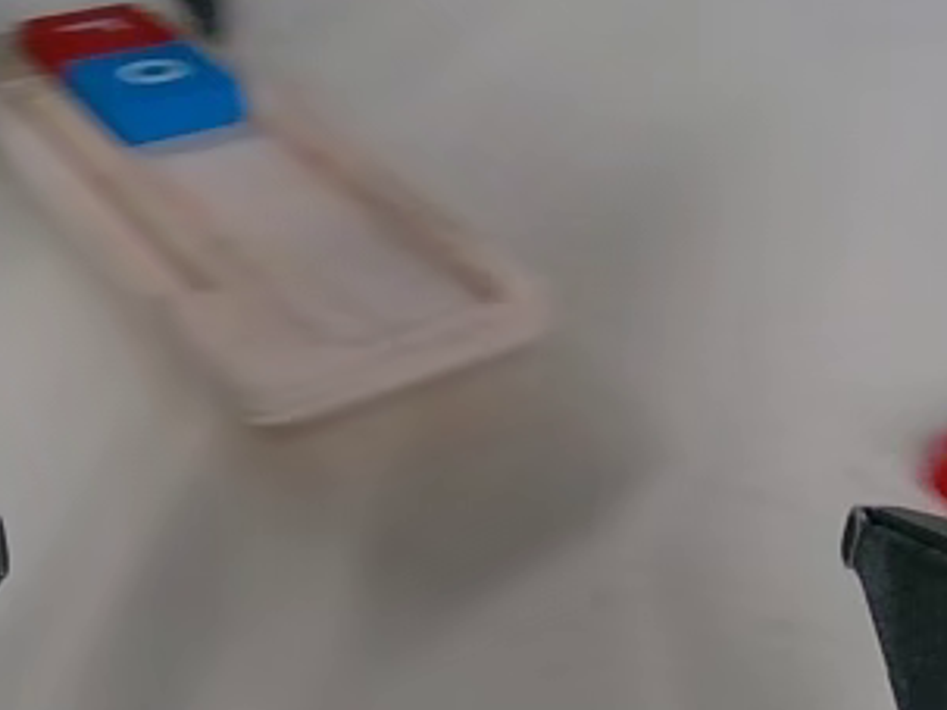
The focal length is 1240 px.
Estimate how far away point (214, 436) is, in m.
0.212
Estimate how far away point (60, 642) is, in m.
0.181
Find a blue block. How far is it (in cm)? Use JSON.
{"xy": [164, 92], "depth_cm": 27.6}
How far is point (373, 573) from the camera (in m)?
0.190
